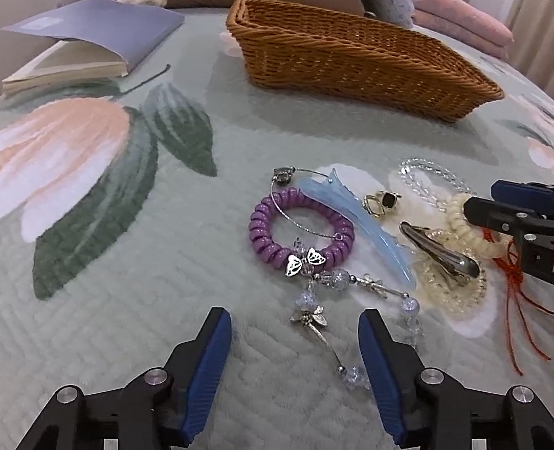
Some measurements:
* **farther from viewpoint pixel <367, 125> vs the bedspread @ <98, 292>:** pixel <367, 125>
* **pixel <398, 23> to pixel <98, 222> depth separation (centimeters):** 56
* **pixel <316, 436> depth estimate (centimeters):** 10
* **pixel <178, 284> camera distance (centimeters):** 14
